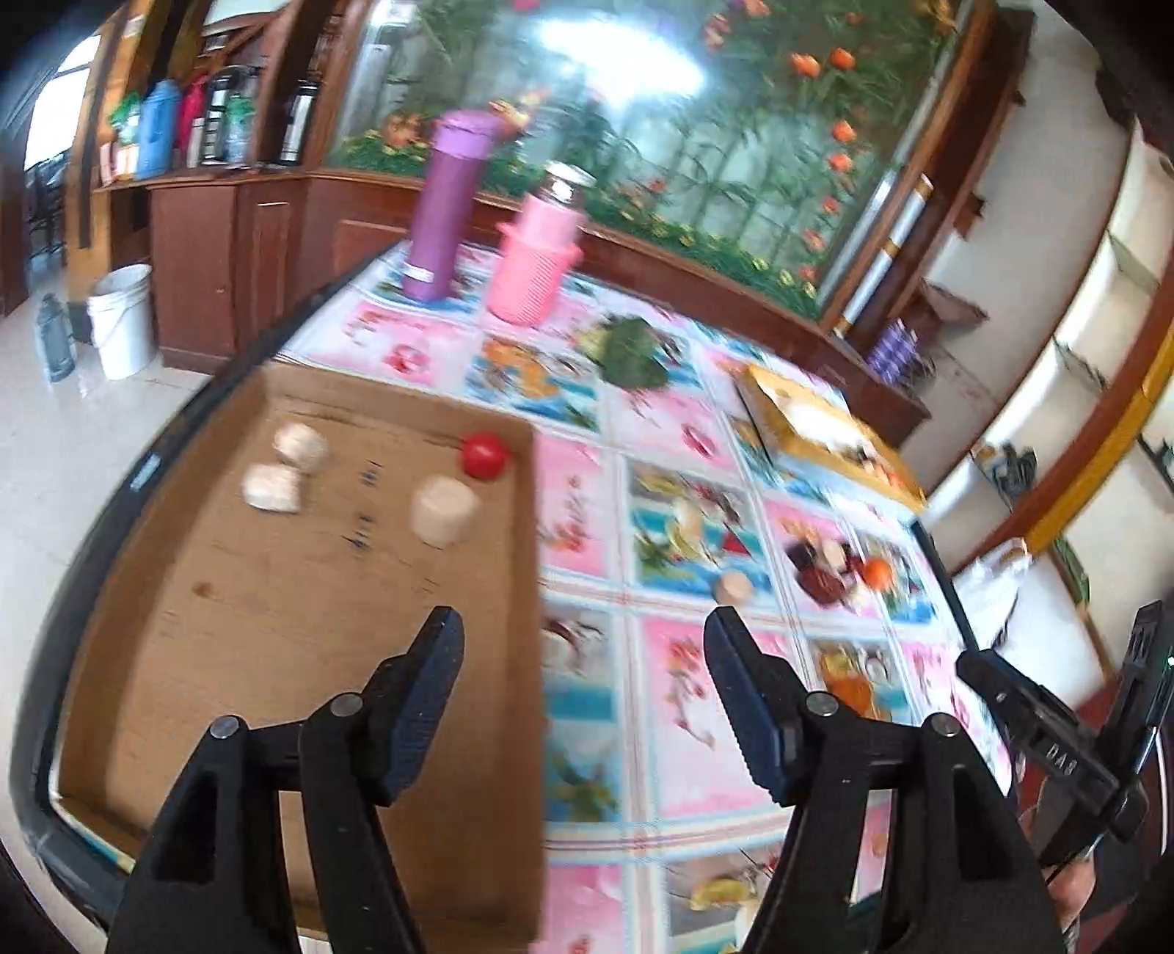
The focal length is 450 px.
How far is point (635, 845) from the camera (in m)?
0.17
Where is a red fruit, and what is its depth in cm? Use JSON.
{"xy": [483, 452], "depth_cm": 28.9}
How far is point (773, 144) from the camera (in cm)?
101.7
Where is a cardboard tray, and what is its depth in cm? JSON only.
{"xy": [226, 607], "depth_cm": 17.0}
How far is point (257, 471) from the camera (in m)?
0.20
